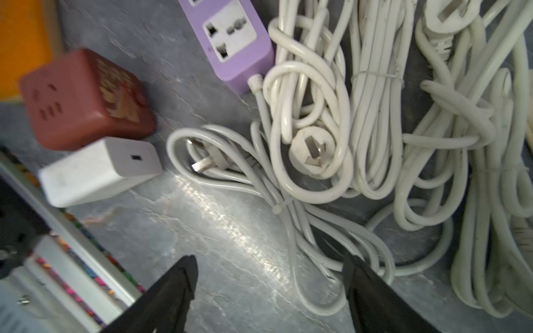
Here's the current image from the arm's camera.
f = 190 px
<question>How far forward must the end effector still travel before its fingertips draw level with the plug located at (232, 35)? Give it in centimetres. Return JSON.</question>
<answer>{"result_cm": 10.2}</answer>
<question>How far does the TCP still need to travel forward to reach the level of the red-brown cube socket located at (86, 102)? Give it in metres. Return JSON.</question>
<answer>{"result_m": 0.073}</answer>
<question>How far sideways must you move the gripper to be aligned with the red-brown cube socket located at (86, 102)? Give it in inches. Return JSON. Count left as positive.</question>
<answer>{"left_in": 5.1}</answer>
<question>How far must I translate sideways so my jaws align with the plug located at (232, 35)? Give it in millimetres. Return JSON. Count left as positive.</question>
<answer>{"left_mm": 27}</answer>
